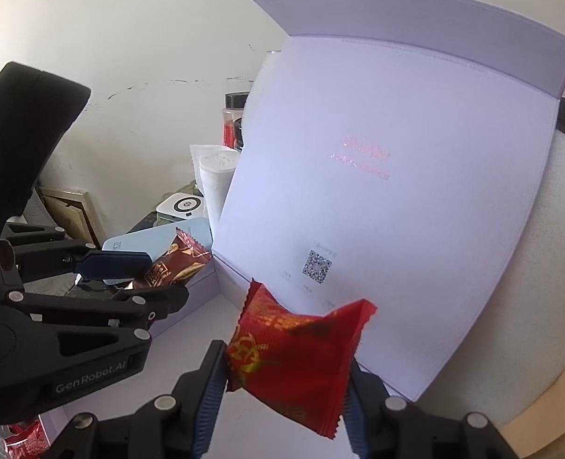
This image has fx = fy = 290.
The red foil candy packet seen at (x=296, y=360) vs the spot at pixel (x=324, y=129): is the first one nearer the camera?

yes

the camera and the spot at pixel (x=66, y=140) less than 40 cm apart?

no

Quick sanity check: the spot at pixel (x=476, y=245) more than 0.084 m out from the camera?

yes

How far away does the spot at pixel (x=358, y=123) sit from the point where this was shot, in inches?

7.2 in

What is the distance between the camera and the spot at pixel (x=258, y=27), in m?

0.340 m

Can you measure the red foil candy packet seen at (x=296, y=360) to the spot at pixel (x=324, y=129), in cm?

16.3 cm

